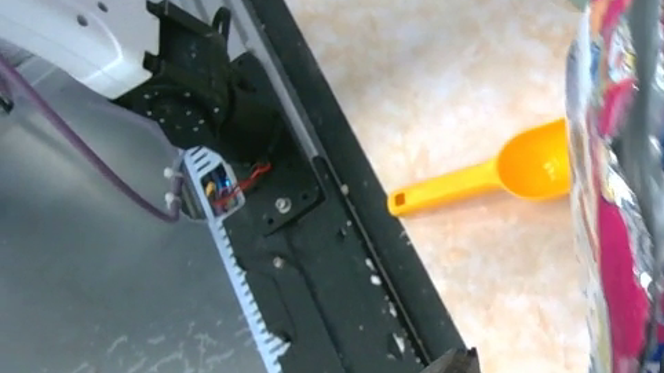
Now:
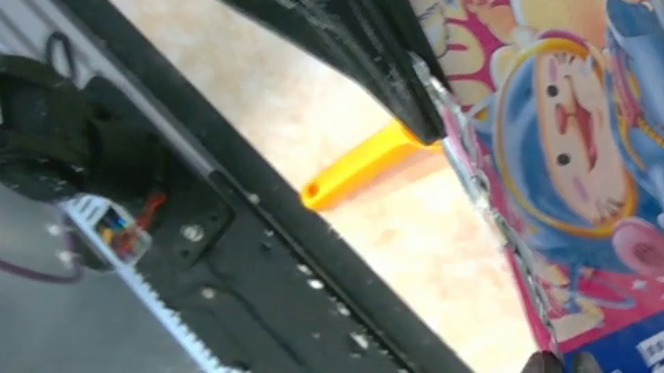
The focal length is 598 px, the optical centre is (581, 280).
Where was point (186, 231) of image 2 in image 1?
[277, 202]
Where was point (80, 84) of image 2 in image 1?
[231, 54]
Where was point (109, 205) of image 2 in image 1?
[220, 163]
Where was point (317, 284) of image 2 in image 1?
[376, 280]
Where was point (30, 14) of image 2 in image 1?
out of view
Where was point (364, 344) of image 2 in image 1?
[401, 348]
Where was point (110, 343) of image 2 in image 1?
[178, 284]
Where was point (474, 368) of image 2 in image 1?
out of view
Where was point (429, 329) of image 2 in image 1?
[466, 350]
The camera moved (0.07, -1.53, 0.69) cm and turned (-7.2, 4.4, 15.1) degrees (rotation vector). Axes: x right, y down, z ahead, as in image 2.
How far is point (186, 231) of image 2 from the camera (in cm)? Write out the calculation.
Same point in image 1: (277, 202)
Lens distortion: small
Without the rotation = (277, 202) rotated by (7.2, -4.4, -15.1) degrees = (191, 214)
Disparity in y = 214 - 231 = -17 px
Pixels from centre = 214 - 280 = -66 px
Depth = (focal length * move down - pixels from centre * move ahead) / disparity = (598 * (-1.53) - (-66) * 0.69) / (-17) = (-914.94 - (-45.54)) / (-17) = -869.4 / (-17) = 51.1 cm
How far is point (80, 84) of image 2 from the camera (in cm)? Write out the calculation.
Same point in image 1: (231, 54)
Lens distortion: too large to triangulate
Estimated depth ~ 54.8 cm
